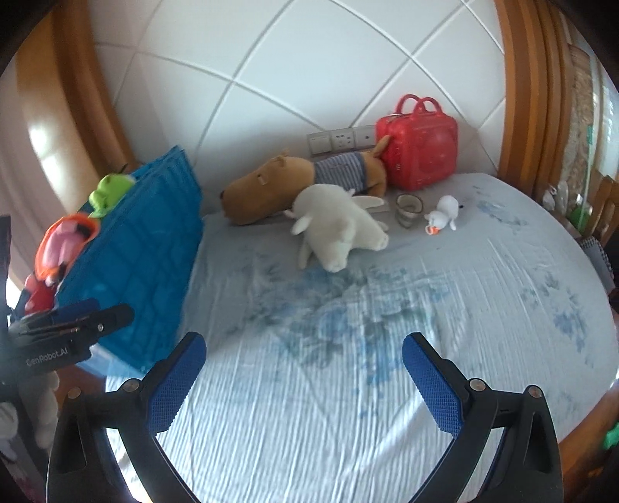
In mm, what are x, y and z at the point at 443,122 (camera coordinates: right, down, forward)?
(428, -435, 547)

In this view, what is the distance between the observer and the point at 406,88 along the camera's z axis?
0.603m

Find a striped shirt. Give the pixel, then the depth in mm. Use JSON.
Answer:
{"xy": [340, 173], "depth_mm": 624}

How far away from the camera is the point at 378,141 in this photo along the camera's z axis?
0.622 metres

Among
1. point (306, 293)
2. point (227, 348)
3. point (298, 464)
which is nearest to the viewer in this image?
point (298, 464)

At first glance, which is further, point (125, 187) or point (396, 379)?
point (125, 187)

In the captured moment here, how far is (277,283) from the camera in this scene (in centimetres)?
53.4

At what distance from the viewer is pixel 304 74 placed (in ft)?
1.895

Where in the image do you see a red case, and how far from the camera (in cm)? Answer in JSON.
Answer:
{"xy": [420, 143], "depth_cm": 54.9}

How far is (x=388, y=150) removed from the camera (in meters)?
0.600

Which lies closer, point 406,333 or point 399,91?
point 406,333

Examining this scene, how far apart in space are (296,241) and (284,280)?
13.1cm

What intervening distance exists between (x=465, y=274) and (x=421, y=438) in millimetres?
349

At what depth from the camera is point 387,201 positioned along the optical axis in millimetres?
669

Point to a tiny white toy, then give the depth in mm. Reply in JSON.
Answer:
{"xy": [445, 217], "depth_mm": 515}

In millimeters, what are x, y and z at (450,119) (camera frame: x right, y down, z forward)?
(466, -461, 553)

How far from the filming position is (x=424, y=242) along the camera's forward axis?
0.526m

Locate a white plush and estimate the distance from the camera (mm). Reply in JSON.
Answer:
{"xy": [337, 228], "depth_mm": 495}

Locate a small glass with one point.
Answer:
(408, 209)

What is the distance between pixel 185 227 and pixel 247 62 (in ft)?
1.812

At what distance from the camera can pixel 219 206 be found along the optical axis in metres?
0.886

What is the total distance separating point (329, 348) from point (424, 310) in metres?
0.196
